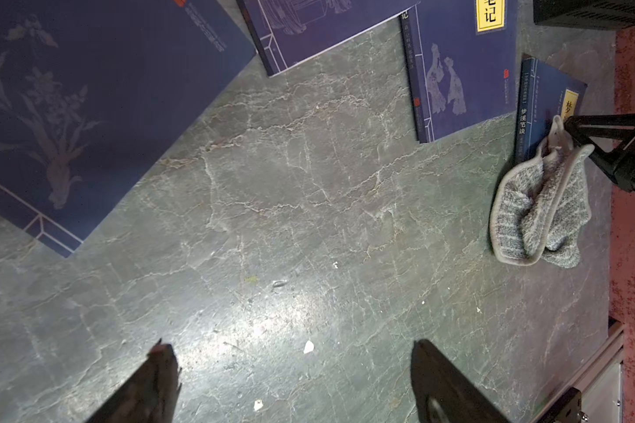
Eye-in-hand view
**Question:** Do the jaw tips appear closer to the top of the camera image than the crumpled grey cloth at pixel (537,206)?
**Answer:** No.

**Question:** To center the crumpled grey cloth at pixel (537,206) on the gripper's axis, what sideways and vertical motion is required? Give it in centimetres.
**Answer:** Shift 26.4 centimetres to the right and 7.2 centimetres down.

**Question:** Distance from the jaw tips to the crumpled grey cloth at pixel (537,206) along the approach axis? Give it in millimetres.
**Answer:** 215 millimetres.

